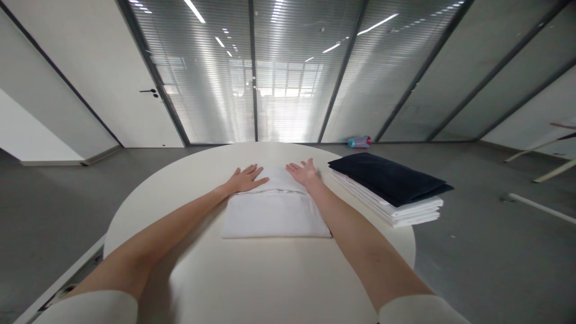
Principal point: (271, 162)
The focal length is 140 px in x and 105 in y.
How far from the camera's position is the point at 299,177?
1.523ft

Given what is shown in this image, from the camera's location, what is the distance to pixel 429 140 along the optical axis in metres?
3.125

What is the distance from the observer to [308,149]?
0.742 meters

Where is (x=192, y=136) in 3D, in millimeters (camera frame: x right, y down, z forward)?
(-2237, -980, 4053)

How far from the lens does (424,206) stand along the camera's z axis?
0.340 meters

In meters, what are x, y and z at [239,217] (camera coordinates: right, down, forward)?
(-0.072, 0.169, 0.329)

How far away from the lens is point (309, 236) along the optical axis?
0.295 meters

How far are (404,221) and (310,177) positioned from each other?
0.824 ft

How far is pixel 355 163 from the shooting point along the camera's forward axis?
414 millimetres

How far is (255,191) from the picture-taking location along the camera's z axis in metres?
0.419

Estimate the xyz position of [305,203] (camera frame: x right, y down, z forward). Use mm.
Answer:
(90, 142, 373)

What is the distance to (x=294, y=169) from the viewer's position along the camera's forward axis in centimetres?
52.2

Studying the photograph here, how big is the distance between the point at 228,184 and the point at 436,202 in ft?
1.723

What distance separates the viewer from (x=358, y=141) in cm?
234.9

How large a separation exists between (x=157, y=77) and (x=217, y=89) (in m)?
2.224
